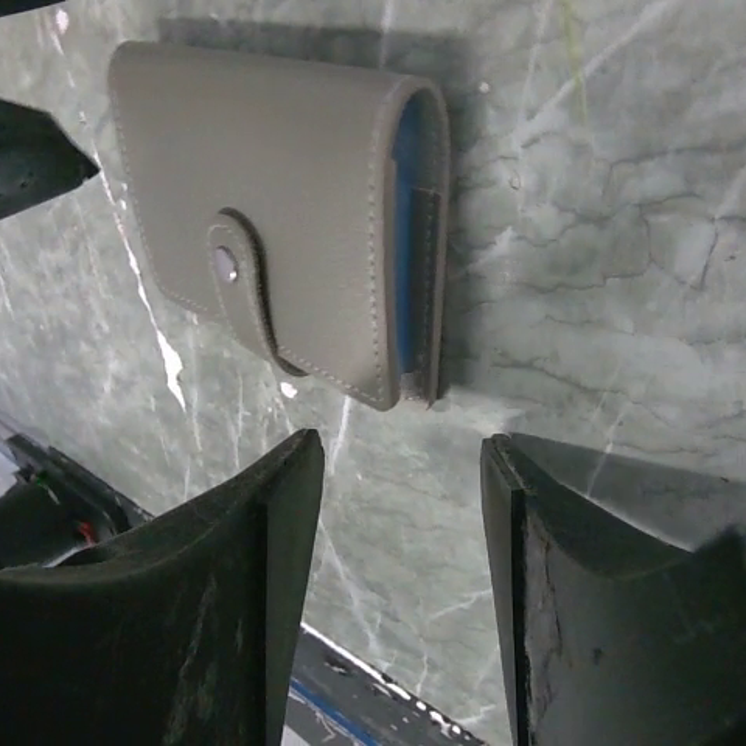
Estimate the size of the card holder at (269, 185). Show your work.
Actual span: about 7.4 cm
Edge pixels: (265, 358), (284, 59)
Span in pixels = sqrt((284 - 265)^2 + (358 - 59)^2) = 300 px
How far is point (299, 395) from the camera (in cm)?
20.4
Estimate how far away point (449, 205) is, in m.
0.13
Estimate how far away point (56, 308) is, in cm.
32.4
